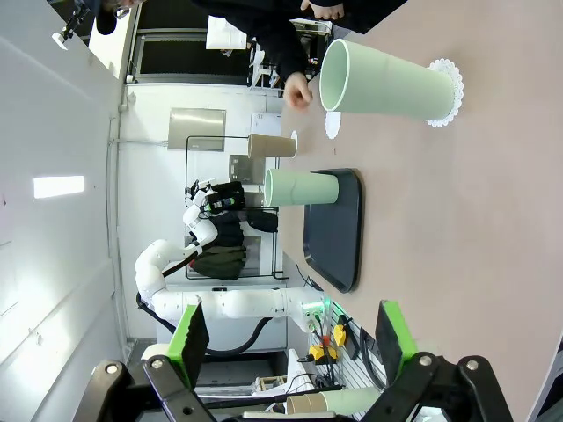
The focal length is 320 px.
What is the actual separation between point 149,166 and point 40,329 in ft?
9.035

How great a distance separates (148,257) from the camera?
3.787 feet

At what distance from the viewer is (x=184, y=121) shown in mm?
4176

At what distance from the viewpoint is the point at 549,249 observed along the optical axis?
0.224 metres

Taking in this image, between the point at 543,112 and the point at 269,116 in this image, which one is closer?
the point at 543,112

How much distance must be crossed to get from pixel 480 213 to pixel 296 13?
2.498 ft

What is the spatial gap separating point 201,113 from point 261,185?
1337mm

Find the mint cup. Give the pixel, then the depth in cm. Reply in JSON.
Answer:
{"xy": [387, 80], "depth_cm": 31.2}

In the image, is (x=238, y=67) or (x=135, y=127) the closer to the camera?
(x=135, y=127)

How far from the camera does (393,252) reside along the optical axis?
0.503m

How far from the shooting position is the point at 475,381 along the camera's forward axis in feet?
0.250

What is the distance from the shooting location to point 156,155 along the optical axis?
13.549 feet

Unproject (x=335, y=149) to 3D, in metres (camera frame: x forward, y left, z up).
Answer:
(0.739, -0.124, 0.174)

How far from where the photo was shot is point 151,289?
1.087 metres

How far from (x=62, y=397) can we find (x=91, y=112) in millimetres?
2928

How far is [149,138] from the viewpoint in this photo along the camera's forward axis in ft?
13.386

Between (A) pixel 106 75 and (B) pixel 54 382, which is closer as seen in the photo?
(B) pixel 54 382

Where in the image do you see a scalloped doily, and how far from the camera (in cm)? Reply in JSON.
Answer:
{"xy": [457, 81], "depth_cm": 33.5}

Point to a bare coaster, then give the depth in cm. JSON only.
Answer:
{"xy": [332, 124], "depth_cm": 74.6}

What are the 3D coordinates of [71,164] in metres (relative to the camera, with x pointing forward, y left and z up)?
(2.613, 2.067, 0.571)
